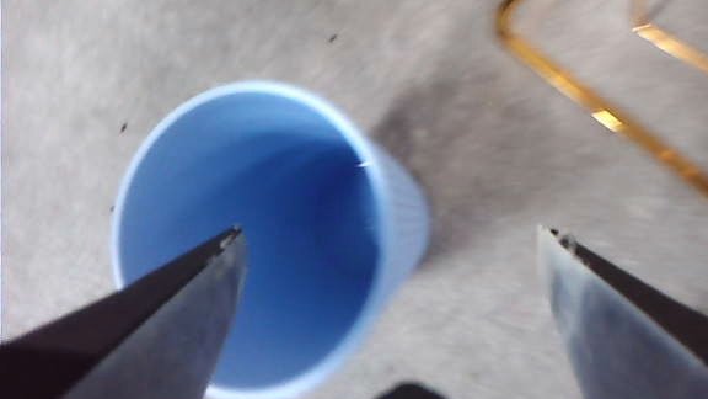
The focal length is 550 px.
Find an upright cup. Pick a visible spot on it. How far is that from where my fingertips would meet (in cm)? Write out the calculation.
Where the fingertips would meet: pixel (407, 268), depth ≈ 12.3 cm
Upright cup: pixel (264, 235), depth ≈ 21.4 cm
Ahead = object depth - fingertip depth = 21.4 - 12.3 = 9.1 cm
Right of the fingertips ≈ -5.4 cm
Down from the fingertips ≈ 0.9 cm
Straight-line distance = sqrt(ahead^2 + right^2 + down^2) = sqrt(9.1^2 + (-5.4)^2 + 0.9^2) = 10.6 cm
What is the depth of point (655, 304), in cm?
9.7
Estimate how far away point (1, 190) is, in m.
0.31
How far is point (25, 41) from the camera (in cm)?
31.2
